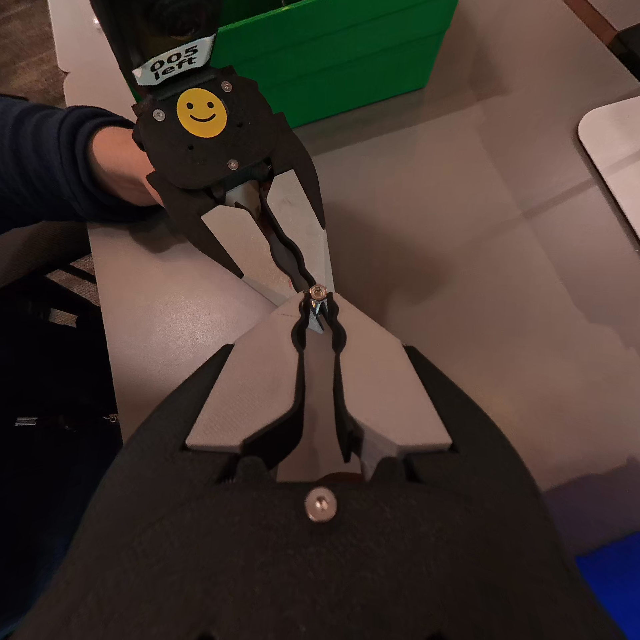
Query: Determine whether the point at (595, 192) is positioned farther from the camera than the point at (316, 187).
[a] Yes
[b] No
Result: a
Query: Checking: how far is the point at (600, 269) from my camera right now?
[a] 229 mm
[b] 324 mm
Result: a
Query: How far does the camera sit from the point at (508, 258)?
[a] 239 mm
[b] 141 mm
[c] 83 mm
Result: a
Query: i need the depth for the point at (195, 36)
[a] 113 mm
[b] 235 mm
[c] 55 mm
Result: a
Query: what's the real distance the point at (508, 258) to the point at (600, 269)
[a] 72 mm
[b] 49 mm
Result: a
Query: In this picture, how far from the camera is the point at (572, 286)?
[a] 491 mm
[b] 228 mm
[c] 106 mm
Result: b
